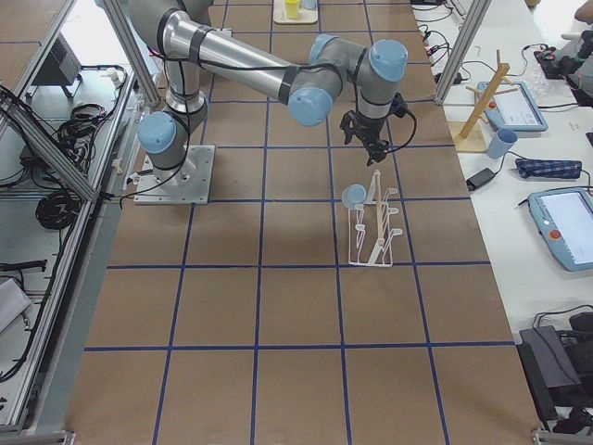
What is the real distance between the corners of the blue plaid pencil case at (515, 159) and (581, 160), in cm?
23.9
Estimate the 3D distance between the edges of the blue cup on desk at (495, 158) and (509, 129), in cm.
11.7
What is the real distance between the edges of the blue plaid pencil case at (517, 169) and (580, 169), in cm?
22.6
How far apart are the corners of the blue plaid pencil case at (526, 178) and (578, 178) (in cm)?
19.7
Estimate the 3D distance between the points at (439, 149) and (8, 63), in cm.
185.7
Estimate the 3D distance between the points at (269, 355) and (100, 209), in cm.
161.6
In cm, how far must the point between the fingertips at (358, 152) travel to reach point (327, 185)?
27.3
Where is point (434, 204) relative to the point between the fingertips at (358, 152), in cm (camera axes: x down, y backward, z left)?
13.7, -21.0, -29.6
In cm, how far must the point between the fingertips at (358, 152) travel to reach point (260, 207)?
39.2
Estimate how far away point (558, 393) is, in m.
0.894
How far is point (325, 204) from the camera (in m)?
1.174
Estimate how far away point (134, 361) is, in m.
0.929
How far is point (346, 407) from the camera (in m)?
0.873
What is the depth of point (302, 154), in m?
1.282
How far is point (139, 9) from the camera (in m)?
0.671
